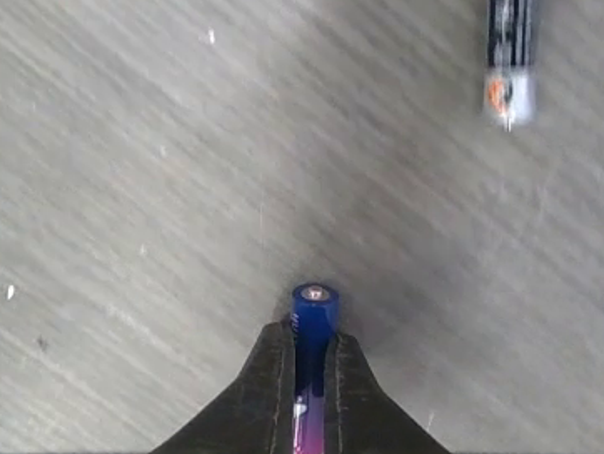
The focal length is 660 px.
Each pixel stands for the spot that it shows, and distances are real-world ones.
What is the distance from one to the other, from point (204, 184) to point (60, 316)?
0.05 meters

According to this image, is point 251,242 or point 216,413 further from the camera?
point 251,242

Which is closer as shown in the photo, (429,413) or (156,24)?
(156,24)

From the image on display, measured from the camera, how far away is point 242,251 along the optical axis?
14.4cm

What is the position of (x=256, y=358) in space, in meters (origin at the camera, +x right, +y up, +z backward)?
(-0.008, -0.024, -0.120)

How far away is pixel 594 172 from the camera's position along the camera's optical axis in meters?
0.13

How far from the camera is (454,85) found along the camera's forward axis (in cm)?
12.6

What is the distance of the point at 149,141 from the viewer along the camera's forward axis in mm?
138

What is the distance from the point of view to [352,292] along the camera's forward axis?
0.474ft

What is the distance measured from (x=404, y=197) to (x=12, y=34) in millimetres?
85

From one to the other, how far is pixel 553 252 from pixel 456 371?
0.04 metres

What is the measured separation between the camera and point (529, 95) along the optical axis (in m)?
0.12

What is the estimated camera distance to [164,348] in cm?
15.6

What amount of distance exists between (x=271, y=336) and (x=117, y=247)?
41 millimetres

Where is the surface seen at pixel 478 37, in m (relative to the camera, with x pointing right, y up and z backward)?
(0.033, 0.035, -0.123)

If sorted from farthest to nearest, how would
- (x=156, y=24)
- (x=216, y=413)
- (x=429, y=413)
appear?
(x=429, y=413) → (x=156, y=24) → (x=216, y=413)

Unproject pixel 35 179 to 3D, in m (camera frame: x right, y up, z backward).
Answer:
(-0.058, 0.010, -0.145)

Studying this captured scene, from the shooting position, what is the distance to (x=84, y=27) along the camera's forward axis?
0.432 ft

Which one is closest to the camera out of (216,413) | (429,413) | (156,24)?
(216,413)

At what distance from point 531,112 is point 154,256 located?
85 mm

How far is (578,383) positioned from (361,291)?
0.06 metres

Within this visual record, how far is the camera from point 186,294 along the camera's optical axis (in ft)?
0.49
